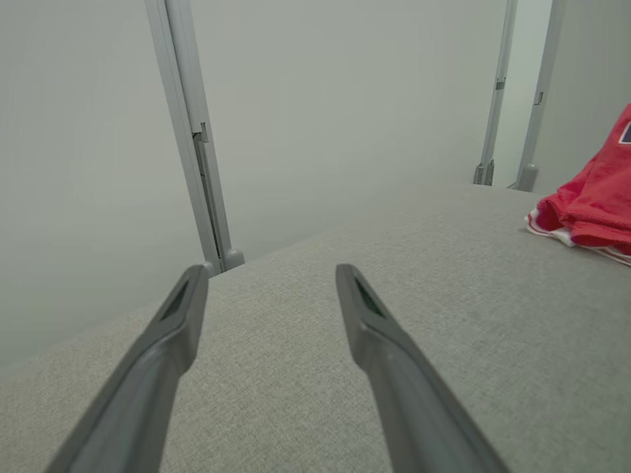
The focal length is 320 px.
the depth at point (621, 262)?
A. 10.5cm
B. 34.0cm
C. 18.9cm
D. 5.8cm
B. 34.0cm
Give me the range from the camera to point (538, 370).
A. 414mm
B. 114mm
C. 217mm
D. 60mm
C. 217mm
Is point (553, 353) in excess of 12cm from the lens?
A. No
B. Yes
B. Yes
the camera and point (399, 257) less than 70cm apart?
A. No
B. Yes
B. Yes
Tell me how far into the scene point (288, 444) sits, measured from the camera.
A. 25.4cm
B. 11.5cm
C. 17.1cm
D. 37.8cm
C. 17.1cm
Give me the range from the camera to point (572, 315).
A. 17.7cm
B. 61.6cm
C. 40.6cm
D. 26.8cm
D. 26.8cm
